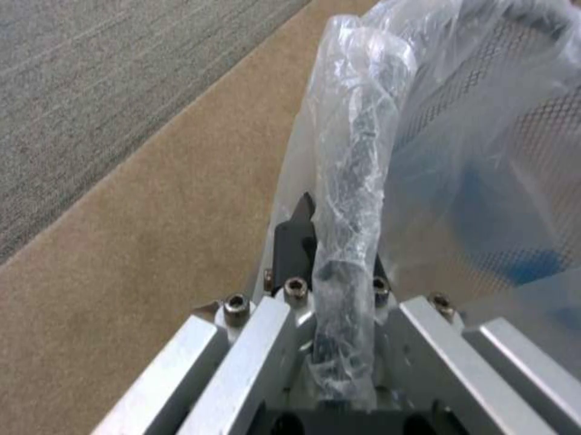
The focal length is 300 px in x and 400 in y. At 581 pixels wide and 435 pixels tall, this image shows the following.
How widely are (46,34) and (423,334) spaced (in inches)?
29.81

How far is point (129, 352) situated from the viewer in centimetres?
35.9

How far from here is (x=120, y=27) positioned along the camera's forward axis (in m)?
0.61

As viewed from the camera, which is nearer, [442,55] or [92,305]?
[442,55]

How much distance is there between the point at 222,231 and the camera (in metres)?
0.46

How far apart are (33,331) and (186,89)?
0.39 metres

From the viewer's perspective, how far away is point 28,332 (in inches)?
13.54

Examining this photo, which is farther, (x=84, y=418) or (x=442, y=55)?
(x=84, y=418)

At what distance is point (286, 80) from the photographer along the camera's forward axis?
2.122 ft

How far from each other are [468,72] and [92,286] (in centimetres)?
44.3

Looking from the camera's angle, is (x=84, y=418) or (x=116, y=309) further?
(x=116, y=309)

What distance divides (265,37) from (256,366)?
726mm

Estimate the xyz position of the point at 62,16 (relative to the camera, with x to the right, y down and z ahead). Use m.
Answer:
(-0.471, -0.312, 0.581)

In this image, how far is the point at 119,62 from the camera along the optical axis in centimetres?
56.7

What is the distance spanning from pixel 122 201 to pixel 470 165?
1.489ft

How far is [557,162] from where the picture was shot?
0.16 m

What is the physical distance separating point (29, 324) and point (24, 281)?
4.7 cm

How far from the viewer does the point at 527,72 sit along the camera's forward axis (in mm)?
142

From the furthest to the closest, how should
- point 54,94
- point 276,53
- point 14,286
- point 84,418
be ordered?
point 276,53, point 54,94, point 14,286, point 84,418

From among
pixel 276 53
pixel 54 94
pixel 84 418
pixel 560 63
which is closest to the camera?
pixel 560 63

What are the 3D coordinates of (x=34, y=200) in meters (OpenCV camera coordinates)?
(-0.378, -0.023, 0.416)

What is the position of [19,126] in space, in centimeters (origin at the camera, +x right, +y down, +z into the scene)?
(-44.2, -11.4, 45.9)

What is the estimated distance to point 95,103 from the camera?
513 millimetres
